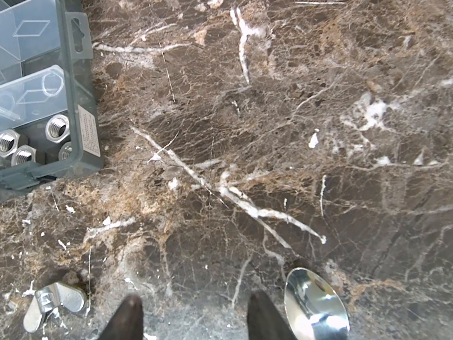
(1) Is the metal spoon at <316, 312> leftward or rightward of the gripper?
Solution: right
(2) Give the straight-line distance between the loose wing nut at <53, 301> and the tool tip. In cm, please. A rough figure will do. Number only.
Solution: 16
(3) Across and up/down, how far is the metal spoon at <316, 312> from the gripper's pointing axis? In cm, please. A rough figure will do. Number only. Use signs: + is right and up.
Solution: [8, -8]
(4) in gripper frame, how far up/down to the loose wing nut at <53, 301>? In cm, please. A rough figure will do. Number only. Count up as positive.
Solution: -10
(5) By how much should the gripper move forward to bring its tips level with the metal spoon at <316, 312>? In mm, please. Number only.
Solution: 50
